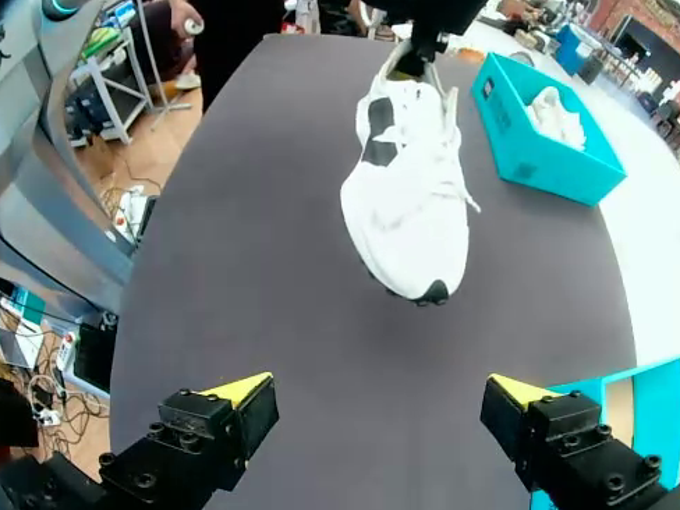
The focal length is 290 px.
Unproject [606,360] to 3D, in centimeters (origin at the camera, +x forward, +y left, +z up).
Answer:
(35.3, -49.6, -19.5)

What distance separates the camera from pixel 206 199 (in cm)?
45.7

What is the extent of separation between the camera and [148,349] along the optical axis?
34.3 cm

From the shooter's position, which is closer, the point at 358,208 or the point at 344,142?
the point at 358,208

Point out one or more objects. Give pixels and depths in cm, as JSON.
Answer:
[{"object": "shoe", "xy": [408, 202], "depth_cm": 22.2}]

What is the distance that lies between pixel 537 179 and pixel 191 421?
0.650m

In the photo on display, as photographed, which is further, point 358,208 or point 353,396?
point 353,396

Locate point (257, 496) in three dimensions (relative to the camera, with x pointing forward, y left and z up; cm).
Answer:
(26.8, 12.0, -30.1)

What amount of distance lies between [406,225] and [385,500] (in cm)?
33.8

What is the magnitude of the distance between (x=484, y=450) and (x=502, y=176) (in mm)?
504

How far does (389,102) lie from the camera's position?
0.247 meters

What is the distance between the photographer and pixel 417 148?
0.756 ft

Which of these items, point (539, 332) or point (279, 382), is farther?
point (539, 332)

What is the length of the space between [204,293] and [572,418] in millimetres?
424

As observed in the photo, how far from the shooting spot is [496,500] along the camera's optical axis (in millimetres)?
261

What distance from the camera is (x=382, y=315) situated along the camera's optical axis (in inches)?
15.19

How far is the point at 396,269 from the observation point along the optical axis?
0.219 meters

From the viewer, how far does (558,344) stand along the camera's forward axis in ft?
1.213
